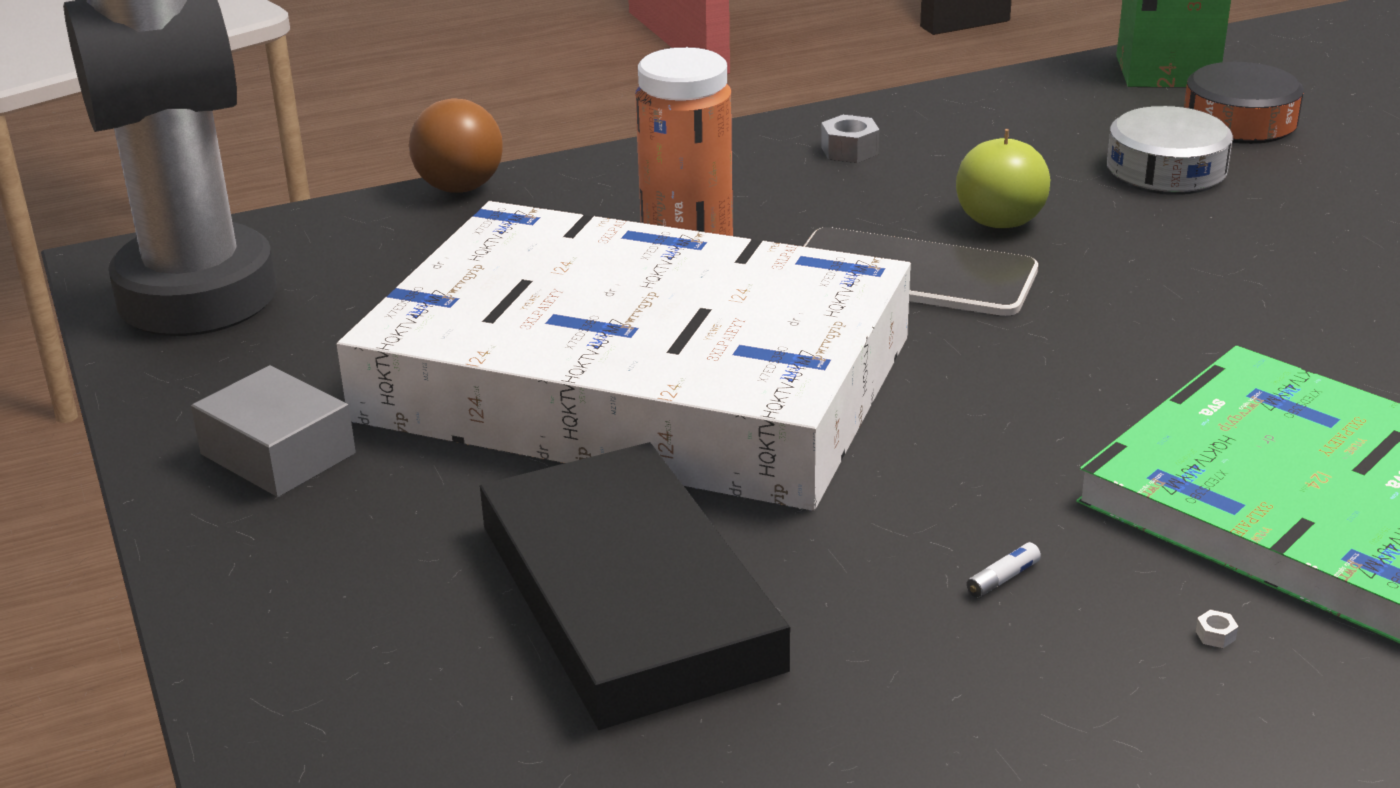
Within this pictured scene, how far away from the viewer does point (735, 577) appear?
835mm

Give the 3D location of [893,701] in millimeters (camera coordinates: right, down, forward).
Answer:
(88, 140, 801)

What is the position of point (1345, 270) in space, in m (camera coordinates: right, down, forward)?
(0.419, -0.080, 1.144)

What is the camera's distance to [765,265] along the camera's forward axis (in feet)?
3.454

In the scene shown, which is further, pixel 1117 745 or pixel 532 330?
pixel 532 330

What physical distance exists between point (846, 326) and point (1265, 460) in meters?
0.235

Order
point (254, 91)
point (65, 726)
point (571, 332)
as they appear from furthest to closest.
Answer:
1. point (254, 91)
2. point (65, 726)
3. point (571, 332)

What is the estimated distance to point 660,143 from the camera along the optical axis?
3.690ft

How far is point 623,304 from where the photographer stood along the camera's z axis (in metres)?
1.015

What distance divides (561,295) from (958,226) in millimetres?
322

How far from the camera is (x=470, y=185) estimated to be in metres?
1.253

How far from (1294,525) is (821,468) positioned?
23.8cm

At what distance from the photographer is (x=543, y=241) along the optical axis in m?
1.086

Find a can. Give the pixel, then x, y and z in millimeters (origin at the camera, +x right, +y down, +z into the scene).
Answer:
(1247, 99), at (403, -217, 1300)

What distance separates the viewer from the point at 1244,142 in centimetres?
131.6

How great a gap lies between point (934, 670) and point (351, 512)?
32.3 cm

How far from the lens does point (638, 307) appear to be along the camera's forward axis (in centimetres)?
101.2

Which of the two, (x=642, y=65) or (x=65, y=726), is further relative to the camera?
(x=65, y=726)
